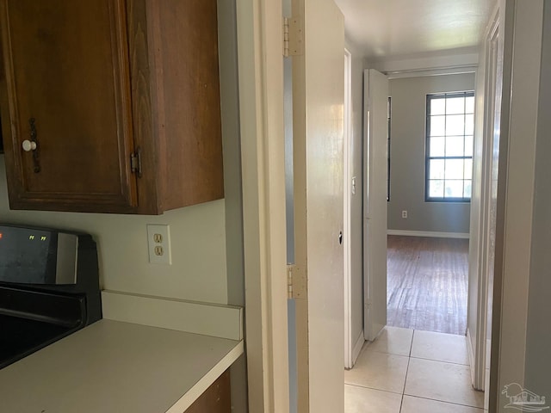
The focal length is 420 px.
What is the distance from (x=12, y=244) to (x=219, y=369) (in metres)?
0.77

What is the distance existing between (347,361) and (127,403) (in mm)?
2139

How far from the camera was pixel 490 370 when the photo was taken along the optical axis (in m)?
1.57

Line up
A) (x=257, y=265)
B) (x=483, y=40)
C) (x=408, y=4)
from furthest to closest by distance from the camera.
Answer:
(x=483, y=40) > (x=408, y=4) > (x=257, y=265)

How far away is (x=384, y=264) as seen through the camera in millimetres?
3336

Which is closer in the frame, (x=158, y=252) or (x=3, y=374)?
(x=3, y=374)

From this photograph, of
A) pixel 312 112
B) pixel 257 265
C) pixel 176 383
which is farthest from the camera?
pixel 312 112

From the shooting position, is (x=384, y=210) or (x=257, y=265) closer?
(x=257, y=265)

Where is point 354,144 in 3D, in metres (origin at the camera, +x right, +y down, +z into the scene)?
(0.52, -0.41, 2.76)

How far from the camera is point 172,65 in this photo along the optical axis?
927 millimetres

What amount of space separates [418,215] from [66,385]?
6.42 meters

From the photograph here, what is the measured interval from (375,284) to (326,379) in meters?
1.62

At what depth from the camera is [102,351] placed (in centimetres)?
108

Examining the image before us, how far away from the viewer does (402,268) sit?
16.7ft

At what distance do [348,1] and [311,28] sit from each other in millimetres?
819

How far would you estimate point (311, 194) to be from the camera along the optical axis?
1.38 metres

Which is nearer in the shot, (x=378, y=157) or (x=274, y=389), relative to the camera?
(x=274, y=389)

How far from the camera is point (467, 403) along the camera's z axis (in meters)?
2.34

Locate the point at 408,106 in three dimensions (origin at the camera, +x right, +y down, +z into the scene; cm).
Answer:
(208, -157, 649)

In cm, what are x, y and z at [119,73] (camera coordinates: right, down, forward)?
(-33, -28, 88)

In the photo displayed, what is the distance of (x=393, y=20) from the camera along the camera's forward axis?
2295 mm

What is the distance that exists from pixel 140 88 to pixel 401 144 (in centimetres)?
621

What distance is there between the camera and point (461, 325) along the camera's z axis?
11.0 feet
